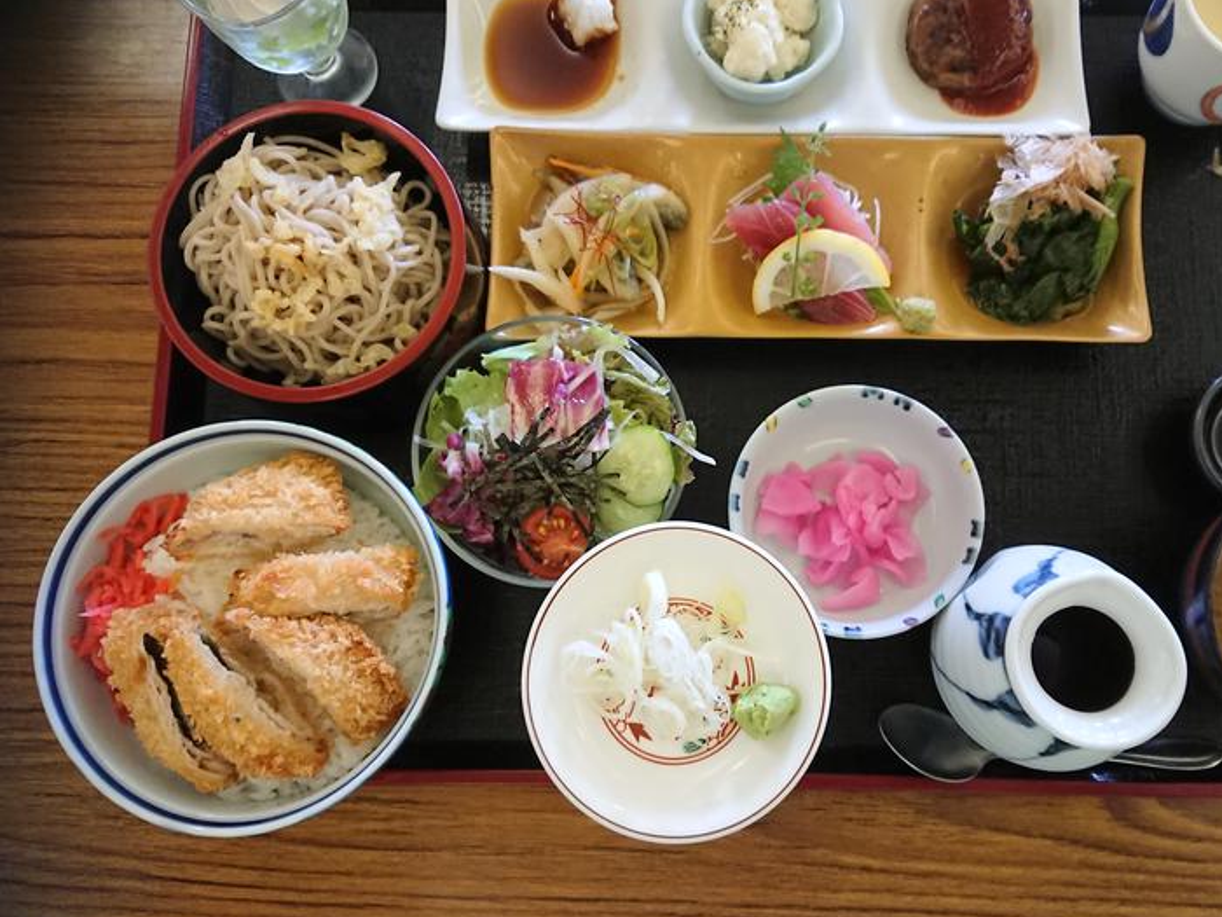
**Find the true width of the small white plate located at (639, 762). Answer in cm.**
10.5 centimeters

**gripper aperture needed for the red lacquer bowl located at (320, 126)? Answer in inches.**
4.6 inches

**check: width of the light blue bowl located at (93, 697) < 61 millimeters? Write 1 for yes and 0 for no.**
0

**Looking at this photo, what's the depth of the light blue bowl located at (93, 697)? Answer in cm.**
38.9 centimeters

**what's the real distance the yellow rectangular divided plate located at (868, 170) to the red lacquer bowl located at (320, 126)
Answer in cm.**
21.6 centimeters

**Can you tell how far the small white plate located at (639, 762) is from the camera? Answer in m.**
0.390 meters

